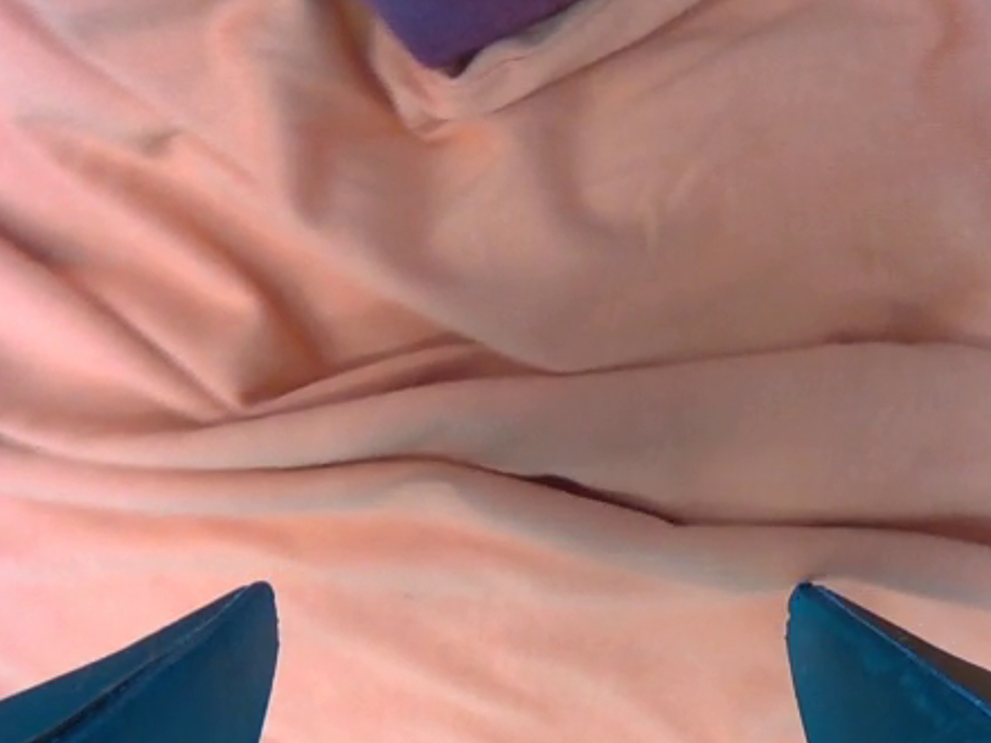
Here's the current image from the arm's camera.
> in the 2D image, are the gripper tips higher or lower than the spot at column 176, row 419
Lower
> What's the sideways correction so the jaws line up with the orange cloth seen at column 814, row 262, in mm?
Right: 51 millimeters
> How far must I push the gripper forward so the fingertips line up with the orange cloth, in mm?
52 millimeters
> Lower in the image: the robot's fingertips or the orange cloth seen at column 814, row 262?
The robot's fingertips
